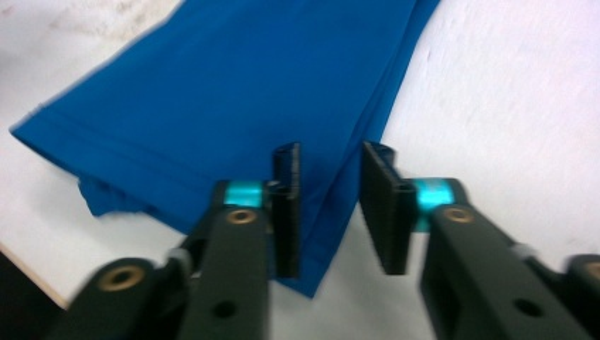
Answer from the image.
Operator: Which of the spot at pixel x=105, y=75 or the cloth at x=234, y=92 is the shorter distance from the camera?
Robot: cloth at x=234, y=92
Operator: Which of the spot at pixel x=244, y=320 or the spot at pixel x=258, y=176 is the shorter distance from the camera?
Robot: spot at pixel x=244, y=320
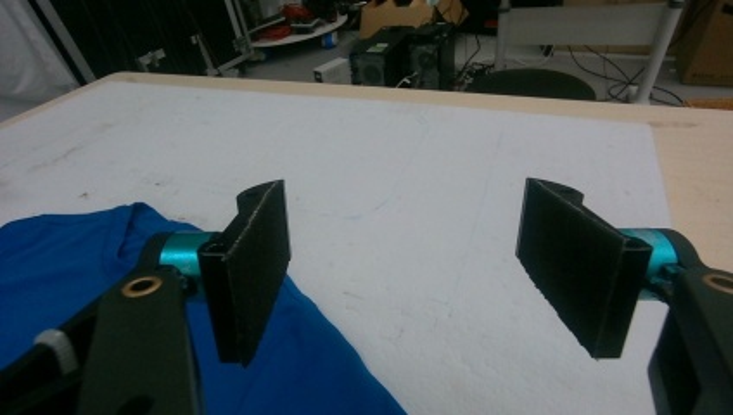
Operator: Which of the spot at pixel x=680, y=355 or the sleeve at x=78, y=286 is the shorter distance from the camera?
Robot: spot at pixel x=680, y=355
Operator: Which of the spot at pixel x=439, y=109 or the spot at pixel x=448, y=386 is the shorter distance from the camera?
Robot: spot at pixel x=448, y=386
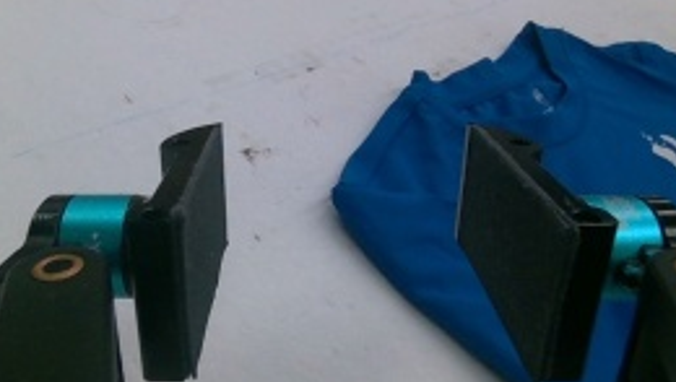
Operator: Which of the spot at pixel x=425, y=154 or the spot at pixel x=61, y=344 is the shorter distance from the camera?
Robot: spot at pixel x=61, y=344
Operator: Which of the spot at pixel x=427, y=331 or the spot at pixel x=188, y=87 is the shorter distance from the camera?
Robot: spot at pixel x=427, y=331
